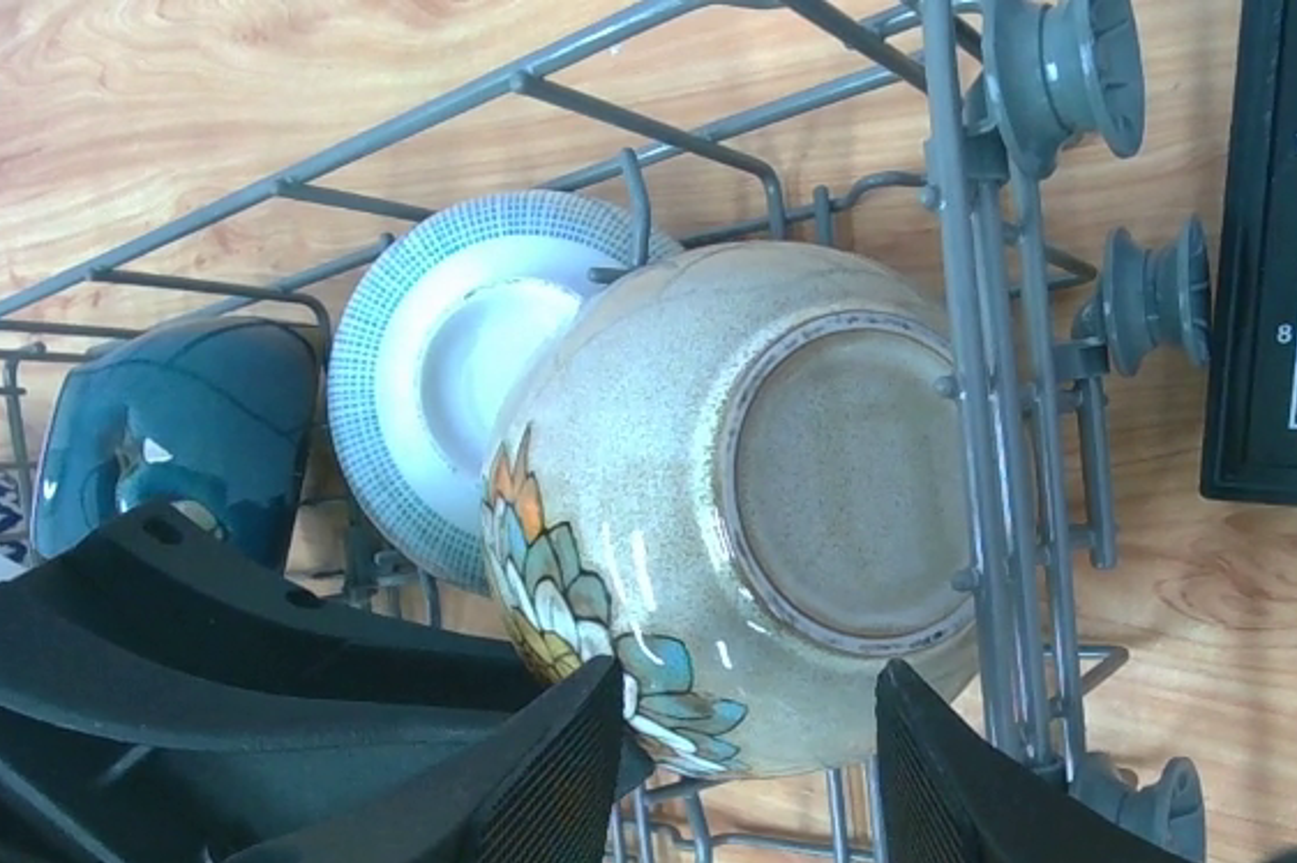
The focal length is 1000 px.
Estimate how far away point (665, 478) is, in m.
0.163
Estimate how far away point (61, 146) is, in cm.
47.7
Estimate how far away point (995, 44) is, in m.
0.146
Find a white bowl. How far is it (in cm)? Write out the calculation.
Location: (474, 289)
Endpoints: (380, 532), (529, 192)
Apparent span = √((529 - 380)² + (532 - 192)²) = 371 px
True span ≈ 9.0 cm
Distance from the camera = focal length · true span / apparent span = 1000 · 9.0 / 371 = 24.3 cm
